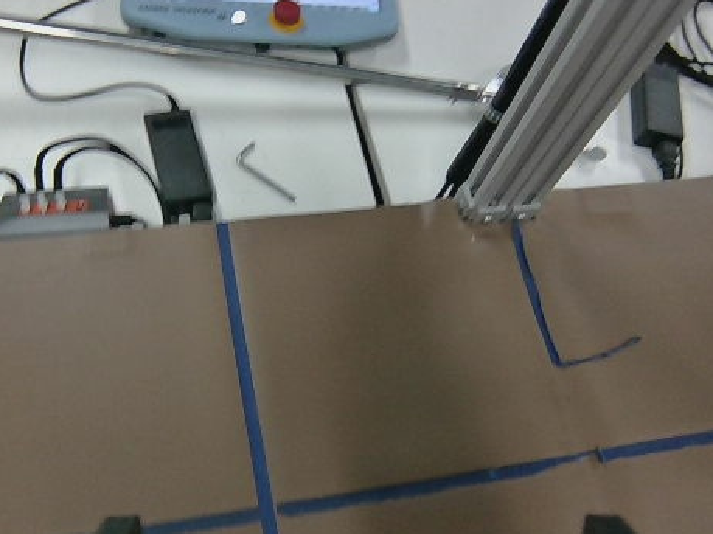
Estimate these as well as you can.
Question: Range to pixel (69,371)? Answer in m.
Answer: 0.504

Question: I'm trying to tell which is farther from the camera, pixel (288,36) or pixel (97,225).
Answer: pixel (288,36)

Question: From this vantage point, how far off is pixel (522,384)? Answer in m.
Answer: 0.569

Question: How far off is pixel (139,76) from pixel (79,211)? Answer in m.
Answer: 0.197

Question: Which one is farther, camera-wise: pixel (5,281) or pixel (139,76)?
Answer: pixel (139,76)

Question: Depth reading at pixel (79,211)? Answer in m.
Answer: 0.592

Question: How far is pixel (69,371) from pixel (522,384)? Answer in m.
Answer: 0.341

